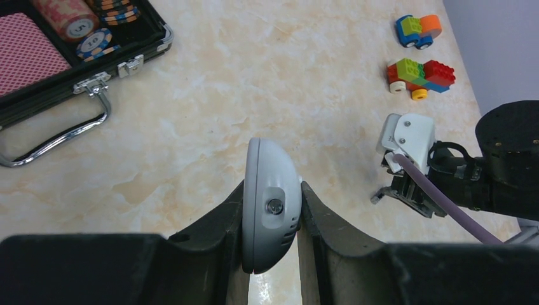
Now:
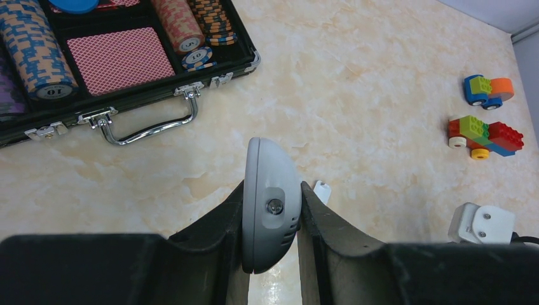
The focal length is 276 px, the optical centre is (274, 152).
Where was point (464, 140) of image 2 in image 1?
[403, 83]
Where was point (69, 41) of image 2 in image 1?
out of view
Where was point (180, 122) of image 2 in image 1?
[94, 123]
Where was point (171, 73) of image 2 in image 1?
[66, 67]
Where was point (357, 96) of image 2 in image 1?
[292, 57]
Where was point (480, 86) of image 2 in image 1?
[411, 27]
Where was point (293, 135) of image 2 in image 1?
[230, 111]
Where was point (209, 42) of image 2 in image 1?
[105, 22]
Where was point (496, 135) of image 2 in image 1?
[431, 73]
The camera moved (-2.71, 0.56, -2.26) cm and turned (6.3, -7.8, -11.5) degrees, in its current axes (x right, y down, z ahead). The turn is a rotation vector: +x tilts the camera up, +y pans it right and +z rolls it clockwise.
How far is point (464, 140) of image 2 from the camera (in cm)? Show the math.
Same point in image 1: (403, 83)
Lens distortion: small
Without the rotation = (403, 83) rotated by (-6.3, 7.8, 11.5) degrees = (459, 143)
Parallax in x = 459 − 464 = -5 px, too small to triangulate
Depth by eye ≈ 49.8 cm
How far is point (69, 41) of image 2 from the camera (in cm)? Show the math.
Same point in image 1: out of view, so can't triangulate
Depth by eye ≈ 28.0 cm
